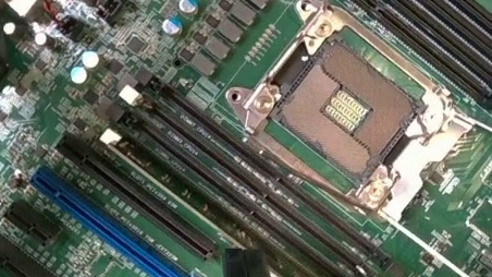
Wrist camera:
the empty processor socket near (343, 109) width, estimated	59 mm
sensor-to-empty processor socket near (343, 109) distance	212 mm
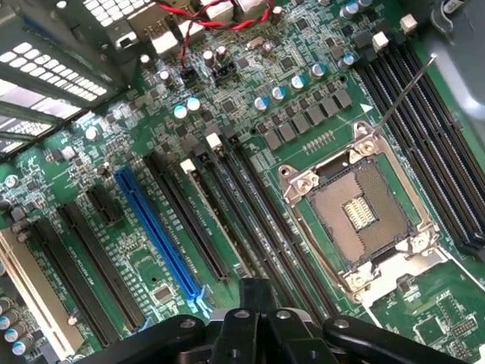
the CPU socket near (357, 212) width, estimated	80 mm
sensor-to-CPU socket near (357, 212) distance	213 mm
